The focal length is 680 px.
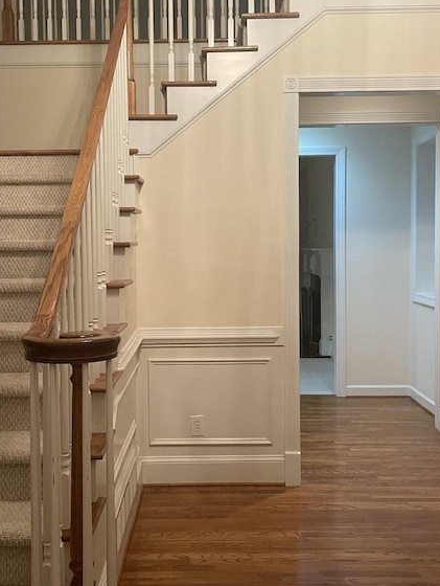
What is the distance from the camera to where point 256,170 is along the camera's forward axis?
3.93 meters

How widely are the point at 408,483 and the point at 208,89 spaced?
2575mm

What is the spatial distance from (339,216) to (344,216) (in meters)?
0.05

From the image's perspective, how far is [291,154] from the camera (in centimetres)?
391

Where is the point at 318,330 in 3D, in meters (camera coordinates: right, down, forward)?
(1.23, 0.46, 8.57)

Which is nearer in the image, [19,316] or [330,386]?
[19,316]

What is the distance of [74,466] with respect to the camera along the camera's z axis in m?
1.75

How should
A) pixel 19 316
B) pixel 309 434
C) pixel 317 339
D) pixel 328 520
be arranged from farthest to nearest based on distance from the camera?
1. pixel 317 339
2. pixel 309 434
3. pixel 328 520
4. pixel 19 316

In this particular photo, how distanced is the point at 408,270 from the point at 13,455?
15.0 ft

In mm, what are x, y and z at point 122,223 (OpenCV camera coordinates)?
(-492, -352, 3409)

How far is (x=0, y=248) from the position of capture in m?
3.20

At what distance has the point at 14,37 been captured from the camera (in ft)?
16.1

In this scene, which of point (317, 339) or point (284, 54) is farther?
point (317, 339)

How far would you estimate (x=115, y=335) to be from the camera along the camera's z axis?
1797mm

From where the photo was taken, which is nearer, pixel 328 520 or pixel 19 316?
pixel 19 316

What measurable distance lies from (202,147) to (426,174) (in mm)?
2619

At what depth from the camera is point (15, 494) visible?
2340 millimetres

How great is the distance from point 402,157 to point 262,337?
2.91m

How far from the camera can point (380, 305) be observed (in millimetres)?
6133

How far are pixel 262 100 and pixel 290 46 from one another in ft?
1.12

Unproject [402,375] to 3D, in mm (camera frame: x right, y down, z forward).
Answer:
(1641, 733, 6210)

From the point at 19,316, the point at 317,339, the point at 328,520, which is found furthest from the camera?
the point at 317,339

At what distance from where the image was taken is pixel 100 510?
231 cm
